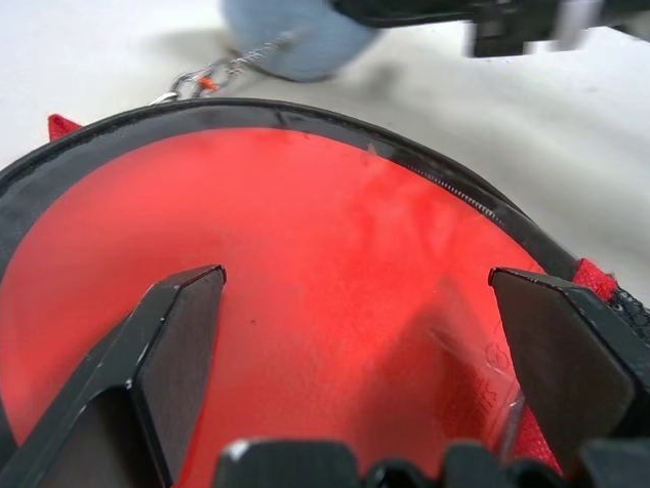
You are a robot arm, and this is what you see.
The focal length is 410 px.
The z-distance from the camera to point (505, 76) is 0.304 meters.
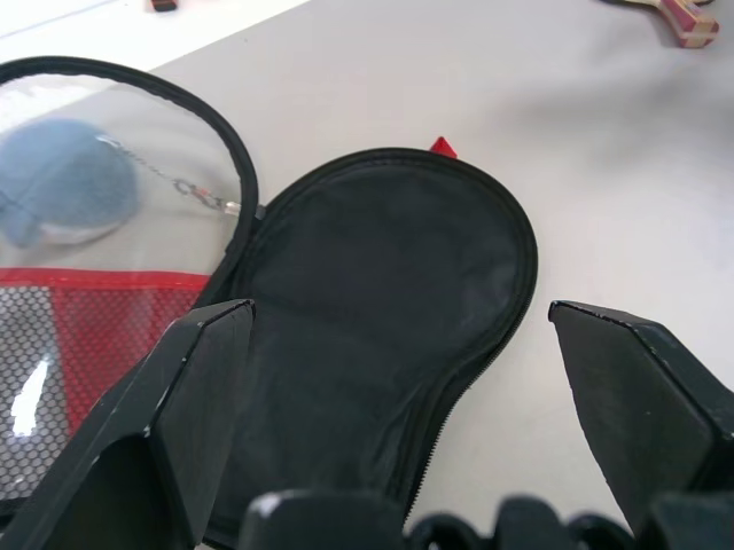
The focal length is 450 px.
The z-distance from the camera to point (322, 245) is 0.276 meters.
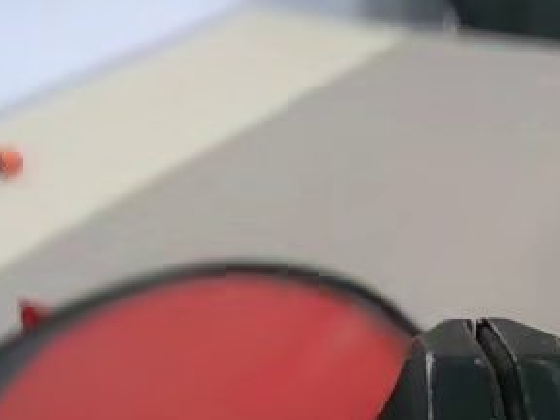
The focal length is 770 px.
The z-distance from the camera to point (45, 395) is 0.317 meters.
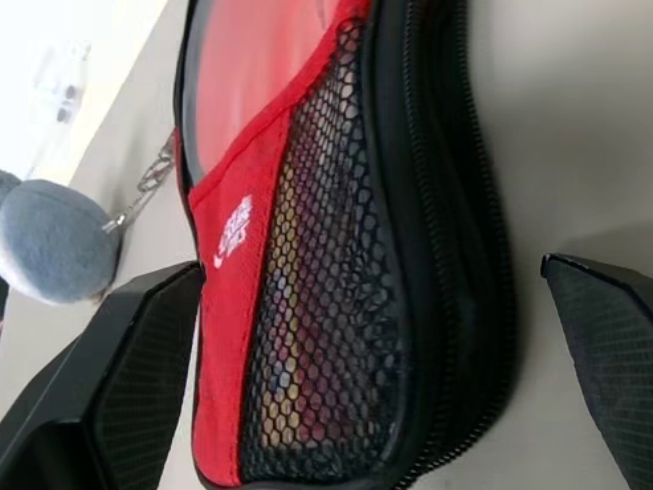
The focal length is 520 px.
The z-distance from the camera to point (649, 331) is 0.071 meters.
